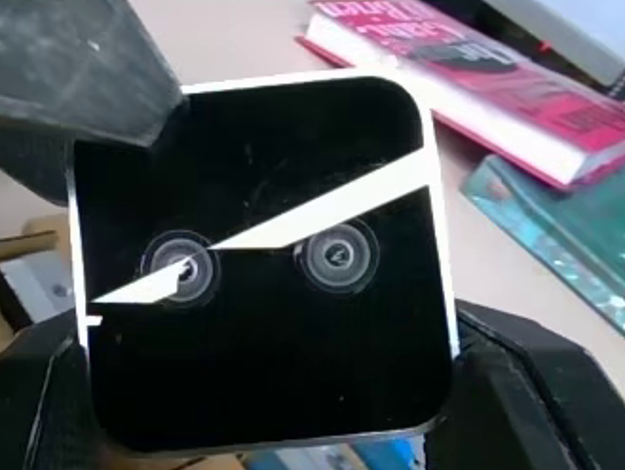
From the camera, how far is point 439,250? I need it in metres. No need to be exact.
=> 0.09 m.
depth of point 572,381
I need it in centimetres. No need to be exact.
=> 8 cm.
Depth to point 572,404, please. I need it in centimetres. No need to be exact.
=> 7 cm.
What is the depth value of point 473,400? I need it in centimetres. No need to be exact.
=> 8 cm.
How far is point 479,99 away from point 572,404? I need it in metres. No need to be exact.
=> 0.47 m.
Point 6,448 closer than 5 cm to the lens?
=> No.
